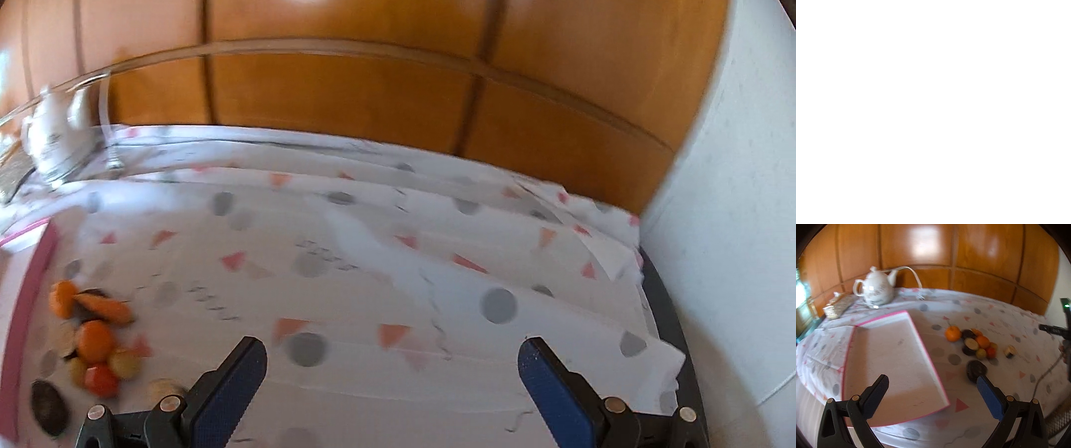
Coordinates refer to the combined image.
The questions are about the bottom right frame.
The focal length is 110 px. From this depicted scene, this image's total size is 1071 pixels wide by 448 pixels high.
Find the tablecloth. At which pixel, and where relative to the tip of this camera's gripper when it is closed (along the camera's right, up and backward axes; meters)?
(1002,320), offset (0.303, 0.136, -0.249)

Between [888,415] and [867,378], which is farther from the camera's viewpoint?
[867,378]

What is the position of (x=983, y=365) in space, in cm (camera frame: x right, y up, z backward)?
(10.4, -4.4, -19.7)

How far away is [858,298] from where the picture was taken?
1.698 ft

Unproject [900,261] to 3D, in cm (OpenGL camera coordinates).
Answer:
(-16.1, 41.9, -39.9)

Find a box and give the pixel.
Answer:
[838, 306]

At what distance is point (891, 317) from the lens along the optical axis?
0.315m

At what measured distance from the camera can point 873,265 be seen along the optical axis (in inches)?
15.99

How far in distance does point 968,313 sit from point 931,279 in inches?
10.44

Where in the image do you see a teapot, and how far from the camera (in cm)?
(875, 289), 36.1 cm

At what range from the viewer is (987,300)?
476 mm

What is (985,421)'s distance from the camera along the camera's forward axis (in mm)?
134

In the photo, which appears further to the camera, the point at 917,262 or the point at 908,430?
the point at 917,262

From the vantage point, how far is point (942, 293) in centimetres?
48.7

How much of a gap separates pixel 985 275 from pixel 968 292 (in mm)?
138

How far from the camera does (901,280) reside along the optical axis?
47.7 cm

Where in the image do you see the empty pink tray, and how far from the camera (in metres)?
(892, 355), 0.232 metres

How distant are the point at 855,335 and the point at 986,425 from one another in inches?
15.80

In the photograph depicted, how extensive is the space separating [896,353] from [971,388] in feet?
0.586

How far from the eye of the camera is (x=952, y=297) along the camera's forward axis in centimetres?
46.3

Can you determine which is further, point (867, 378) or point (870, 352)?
point (870, 352)
